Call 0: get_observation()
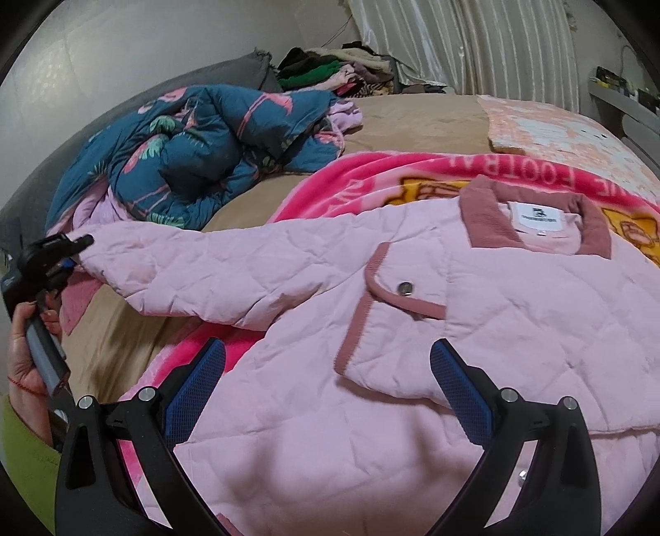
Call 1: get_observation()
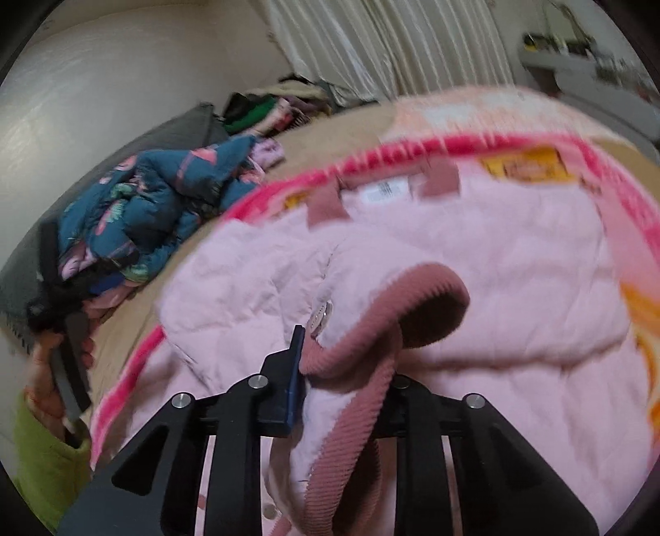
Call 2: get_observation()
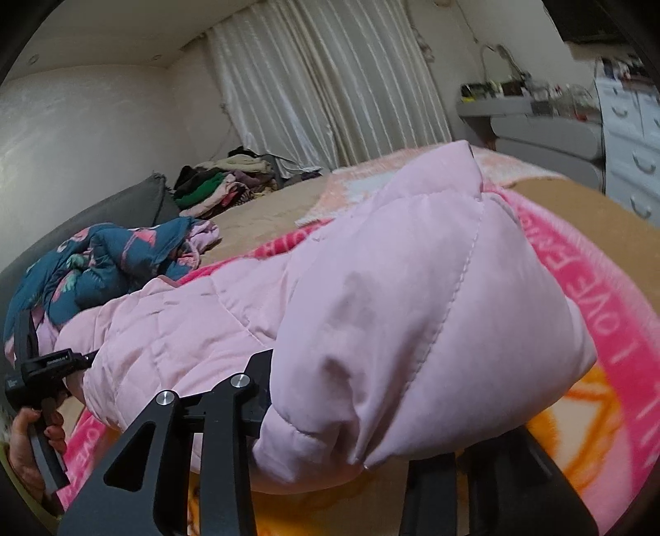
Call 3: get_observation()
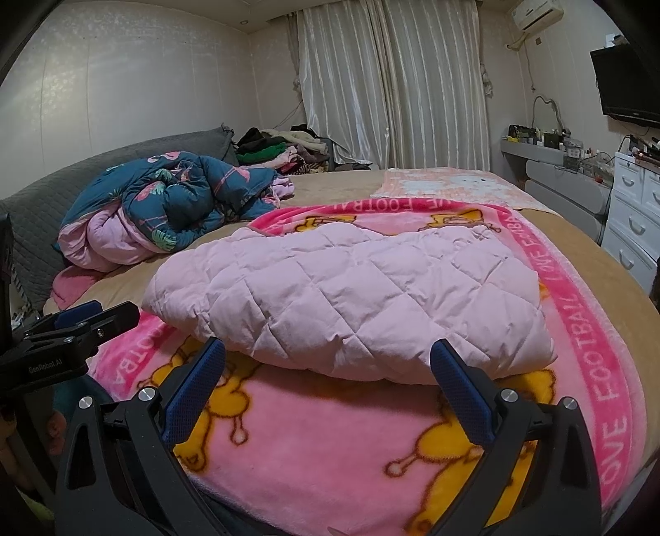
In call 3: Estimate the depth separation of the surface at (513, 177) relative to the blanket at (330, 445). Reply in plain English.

The camera's distance to the surface at (513, 177) is greater than its distance to the blanket at (330, 445) by 204.6 cm.

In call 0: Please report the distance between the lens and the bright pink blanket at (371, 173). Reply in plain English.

Looking through the camera, the bright pink blanket at (371, 173) is about 46.2 cm away.

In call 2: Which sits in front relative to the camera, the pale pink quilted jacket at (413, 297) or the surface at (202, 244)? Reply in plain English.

The pale pink quilted jacket at (413, 297) and the surface at (202, 244) differ in depth, and the closer of them is the pale pink quilted jacket at (413, 297).

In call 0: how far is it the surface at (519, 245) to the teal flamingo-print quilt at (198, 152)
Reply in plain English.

From the surface at (519, 245) to the teal flamingo-print quilt at (198, 152) it is 69.2 cm.

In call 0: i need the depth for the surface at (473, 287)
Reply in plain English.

The surface at (473, 287) has a depth from the camera of 18.6 cm.

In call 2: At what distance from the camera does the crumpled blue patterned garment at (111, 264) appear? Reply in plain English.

From the lens, the crumpled blue patterned garment at (111, 264) is about 64.6 cm away.

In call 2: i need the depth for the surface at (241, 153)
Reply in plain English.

Looking through the camera, the surface at (241, 153) is about 238.5 cm away.

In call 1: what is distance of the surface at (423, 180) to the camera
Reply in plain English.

The surface at (423, 180) lies at roughly 35.5 cm from the camera.

